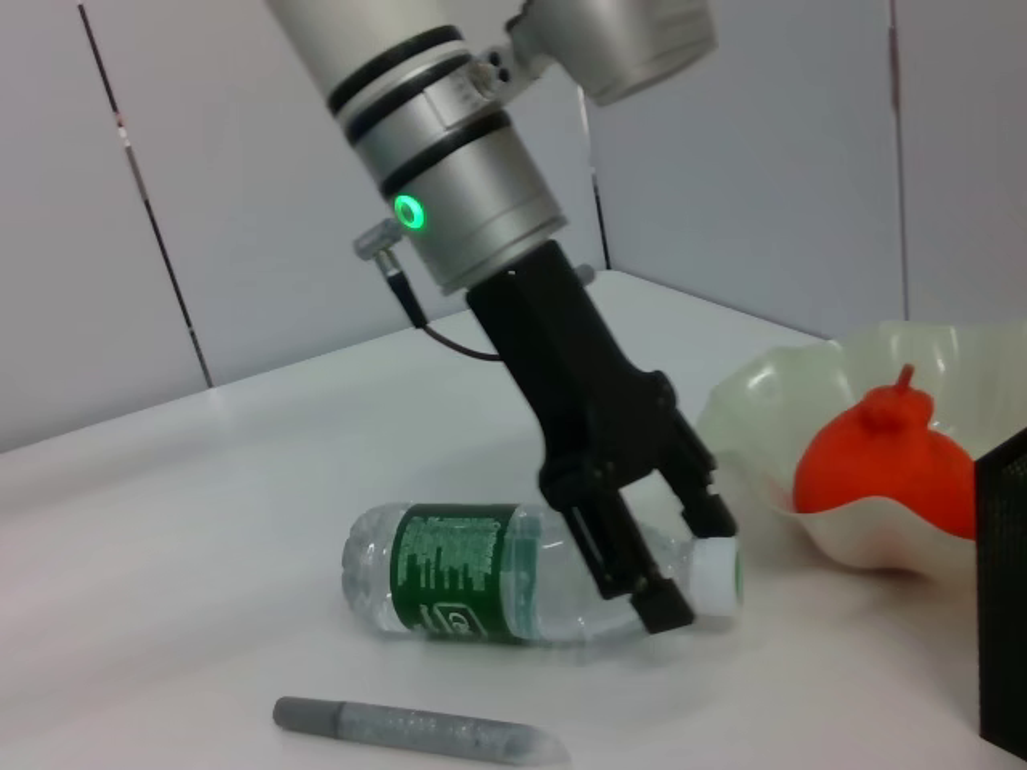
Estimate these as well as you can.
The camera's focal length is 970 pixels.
Turn the photo upside down with a half-turn. Is the bottle near (498, 573) then to the left or right of the white cap near (714, 568)? Answer: right
If the image were rotated 90 degrees clockwise, would the bottle near (498, 573) be above or below the white cap near (714, 568)? Answer: above
